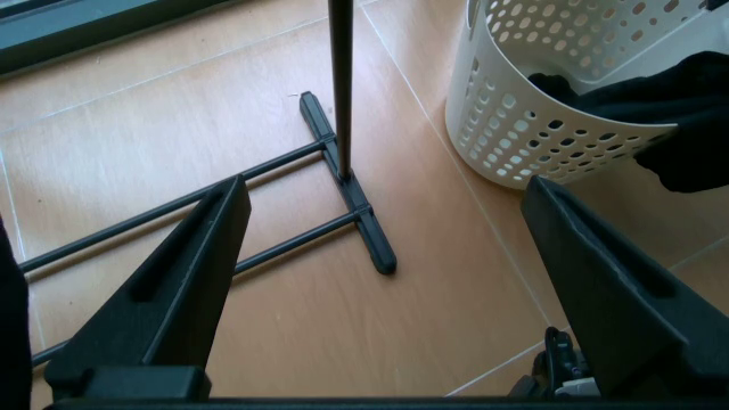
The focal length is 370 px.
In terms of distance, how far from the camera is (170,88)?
85.0 centimetres

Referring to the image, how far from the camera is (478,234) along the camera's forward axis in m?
0.771

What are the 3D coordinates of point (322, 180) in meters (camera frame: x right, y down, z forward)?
(-0.080, -0.053, 0.796)

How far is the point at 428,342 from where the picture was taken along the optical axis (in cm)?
69.4

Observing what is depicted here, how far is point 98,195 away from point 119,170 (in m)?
0.065

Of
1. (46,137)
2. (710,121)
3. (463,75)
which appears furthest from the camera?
(46,137)

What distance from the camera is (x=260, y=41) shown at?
89.4 centimetres

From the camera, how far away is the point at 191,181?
78.5 cm

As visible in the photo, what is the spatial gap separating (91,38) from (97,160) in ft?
0.964

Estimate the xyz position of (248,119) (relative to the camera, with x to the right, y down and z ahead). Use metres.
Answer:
(-0.250, -0.194, 0.834)

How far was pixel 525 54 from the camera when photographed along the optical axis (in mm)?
808

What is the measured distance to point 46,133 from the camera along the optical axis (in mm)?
812

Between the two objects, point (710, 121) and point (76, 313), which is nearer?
point (710, 121)

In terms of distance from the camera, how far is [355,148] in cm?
82.7

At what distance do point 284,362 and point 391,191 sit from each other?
39.6 centimetres

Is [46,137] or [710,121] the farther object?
[46,137]

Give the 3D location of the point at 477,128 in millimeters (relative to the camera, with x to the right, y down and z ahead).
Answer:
(208, -138, 660)

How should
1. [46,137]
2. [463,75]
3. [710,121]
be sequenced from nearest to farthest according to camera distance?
[710,121] → [463,75] → [46,137]

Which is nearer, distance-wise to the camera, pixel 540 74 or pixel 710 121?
pixel 710 121

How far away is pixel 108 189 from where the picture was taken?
775 millimetres

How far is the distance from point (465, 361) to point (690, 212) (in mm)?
602

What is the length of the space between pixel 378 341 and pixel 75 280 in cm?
59.5

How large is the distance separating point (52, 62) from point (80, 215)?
393 mm
